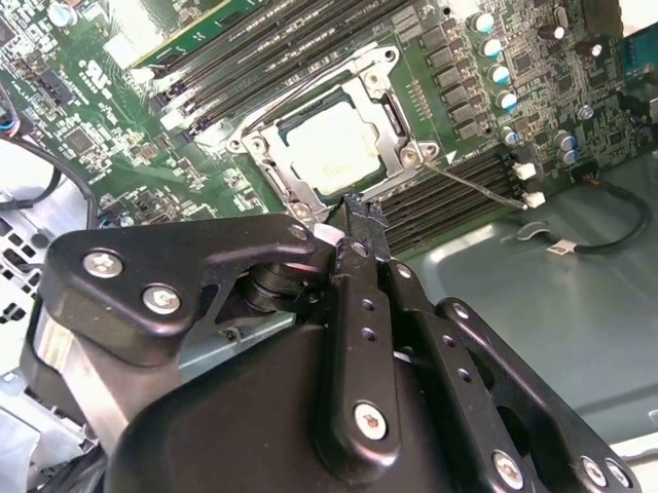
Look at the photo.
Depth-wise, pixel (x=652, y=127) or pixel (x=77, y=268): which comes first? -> Pixel (x=77, y=268)
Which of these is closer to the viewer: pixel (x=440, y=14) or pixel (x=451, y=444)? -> Pixel (x=451, y=444)
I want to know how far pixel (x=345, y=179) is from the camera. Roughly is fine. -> 229 mm
